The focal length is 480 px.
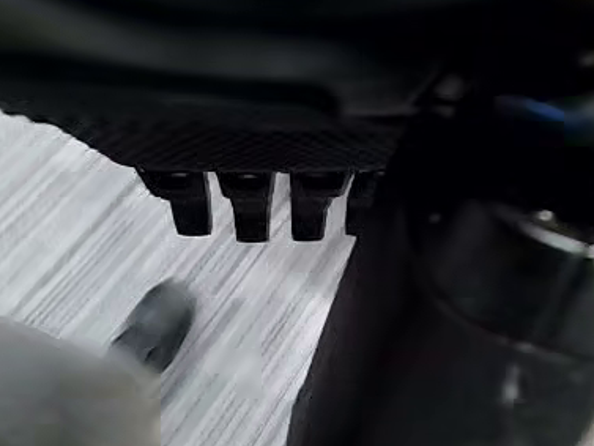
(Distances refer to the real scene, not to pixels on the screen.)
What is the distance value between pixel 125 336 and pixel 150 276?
0.275 ft

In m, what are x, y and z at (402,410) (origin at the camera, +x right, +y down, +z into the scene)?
(0.013, 0.024, 0.058)

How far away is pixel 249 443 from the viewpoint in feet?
1.792

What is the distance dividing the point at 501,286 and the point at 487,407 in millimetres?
16

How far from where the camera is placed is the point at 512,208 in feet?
0.167

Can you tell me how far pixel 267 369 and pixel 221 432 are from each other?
9.4 cm

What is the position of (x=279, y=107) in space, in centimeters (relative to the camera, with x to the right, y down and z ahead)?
(-0.2, -1.4, 6.4)

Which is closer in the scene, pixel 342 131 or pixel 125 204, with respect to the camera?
pixel 342 131

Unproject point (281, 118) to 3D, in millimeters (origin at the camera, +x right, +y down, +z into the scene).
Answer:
(-2, -14, 68)

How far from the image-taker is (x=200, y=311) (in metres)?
0.606

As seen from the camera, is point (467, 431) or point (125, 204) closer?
point (467, 431)

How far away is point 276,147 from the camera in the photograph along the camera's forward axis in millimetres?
81

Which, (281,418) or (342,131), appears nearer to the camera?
(342,131)

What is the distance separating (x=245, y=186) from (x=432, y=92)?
8.0cm

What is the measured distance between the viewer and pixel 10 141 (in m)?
0.672

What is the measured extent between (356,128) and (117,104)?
33 mm

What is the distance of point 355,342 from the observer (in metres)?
0.063

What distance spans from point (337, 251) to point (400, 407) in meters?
0.607

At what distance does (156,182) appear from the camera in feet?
0.408

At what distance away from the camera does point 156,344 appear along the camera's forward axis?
1.880ft

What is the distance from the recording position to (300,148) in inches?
3.16
